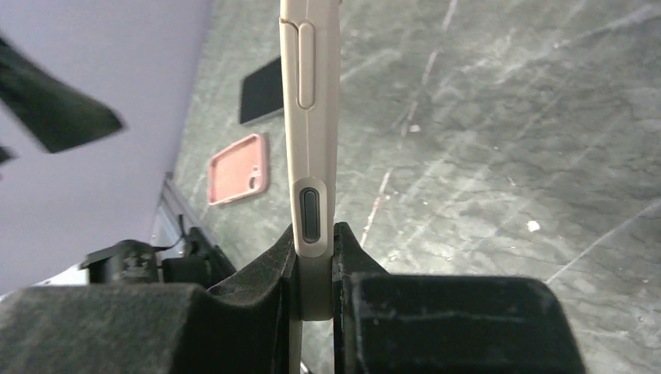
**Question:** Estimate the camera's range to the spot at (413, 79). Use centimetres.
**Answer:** Maybe 27.6 cm.

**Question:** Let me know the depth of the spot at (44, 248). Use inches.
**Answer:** I'd estimate 24.1 in.

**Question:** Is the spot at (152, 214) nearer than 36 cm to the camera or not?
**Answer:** No

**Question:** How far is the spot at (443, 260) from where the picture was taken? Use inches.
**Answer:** The spot at (443, 260) sits about 9.6 in away.

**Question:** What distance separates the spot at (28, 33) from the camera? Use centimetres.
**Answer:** About 49.1 cm from the camera.

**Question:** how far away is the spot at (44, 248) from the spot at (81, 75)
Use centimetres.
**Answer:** approx 32.5 cm

